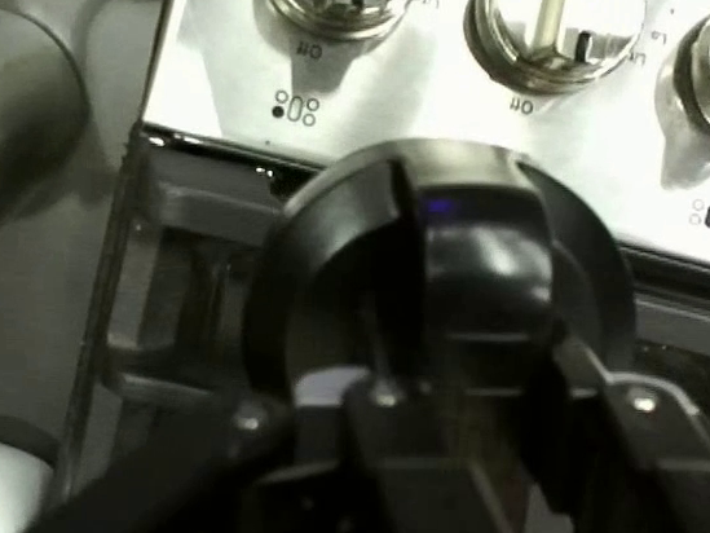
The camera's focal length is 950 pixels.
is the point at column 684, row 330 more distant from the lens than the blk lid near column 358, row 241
yes

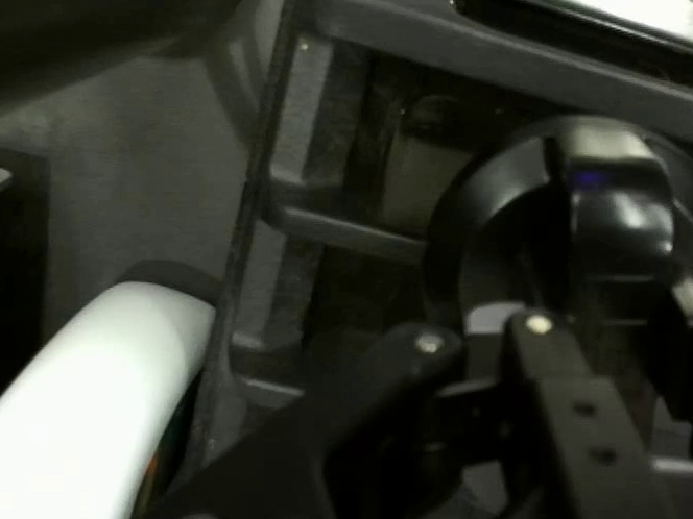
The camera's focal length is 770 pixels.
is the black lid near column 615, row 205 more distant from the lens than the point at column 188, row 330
no

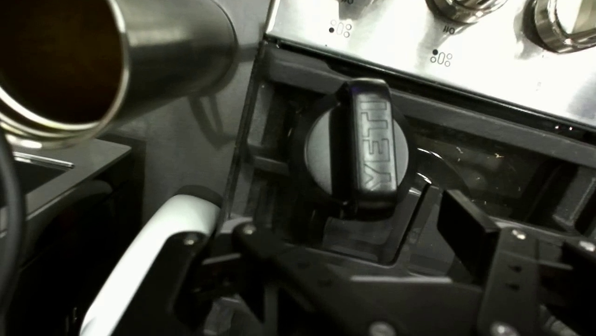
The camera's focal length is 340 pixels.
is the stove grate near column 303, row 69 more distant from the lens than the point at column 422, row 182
no

